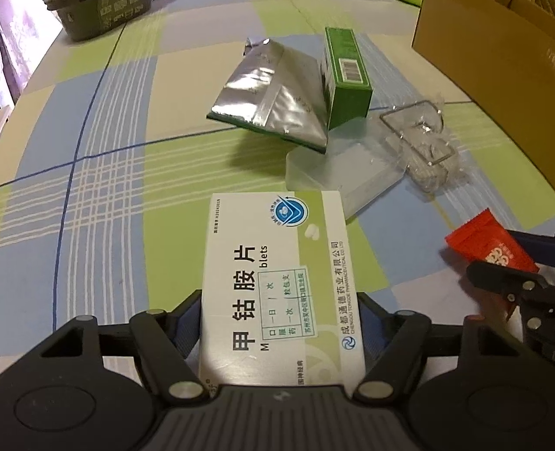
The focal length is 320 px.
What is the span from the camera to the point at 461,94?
12.86 inches

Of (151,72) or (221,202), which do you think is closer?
(221,202)

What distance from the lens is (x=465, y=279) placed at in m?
0.195

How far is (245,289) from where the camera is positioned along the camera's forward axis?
13.9 centimetres

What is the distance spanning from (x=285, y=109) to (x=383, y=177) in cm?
9.4

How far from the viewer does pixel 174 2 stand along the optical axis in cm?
46.7

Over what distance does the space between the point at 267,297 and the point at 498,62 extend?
34.1 cm

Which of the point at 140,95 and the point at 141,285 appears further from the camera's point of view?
the point at 140,95

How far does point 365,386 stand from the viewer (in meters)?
0.063

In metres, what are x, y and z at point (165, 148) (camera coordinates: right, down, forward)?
(-0.095, -0.065, 0.259)

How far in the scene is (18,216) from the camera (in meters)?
0.216

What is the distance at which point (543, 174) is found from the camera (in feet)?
0.830

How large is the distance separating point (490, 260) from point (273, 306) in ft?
0.444

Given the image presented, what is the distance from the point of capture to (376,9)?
0.467m

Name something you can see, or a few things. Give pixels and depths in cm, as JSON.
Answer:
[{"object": "cardboard box", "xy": [527, 85], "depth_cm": 23.3}, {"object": "checked tablecloth", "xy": [114, 184], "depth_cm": 23.6}, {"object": "red packet", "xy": [483, 241], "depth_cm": 17.5}]

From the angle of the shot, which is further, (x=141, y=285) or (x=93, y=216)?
(x=93, y=216)

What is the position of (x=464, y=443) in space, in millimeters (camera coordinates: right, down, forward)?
(33, 39, 40)
